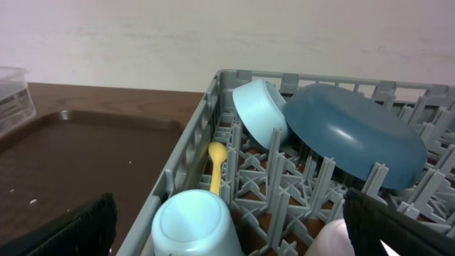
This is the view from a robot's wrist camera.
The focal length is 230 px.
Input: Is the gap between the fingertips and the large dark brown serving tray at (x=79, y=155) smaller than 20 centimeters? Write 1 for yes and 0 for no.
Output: 0
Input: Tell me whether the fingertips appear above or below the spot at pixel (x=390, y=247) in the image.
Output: above
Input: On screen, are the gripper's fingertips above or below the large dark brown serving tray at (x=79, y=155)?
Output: below
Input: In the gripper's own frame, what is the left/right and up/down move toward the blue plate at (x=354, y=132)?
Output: right by 14.7 centimeters and down by 4.4 centimeters
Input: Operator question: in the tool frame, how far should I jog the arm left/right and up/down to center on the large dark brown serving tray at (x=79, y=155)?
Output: left by 24.2 centimeters and down by 12.9 centimeters
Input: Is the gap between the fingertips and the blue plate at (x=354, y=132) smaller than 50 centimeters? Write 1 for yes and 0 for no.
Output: 1
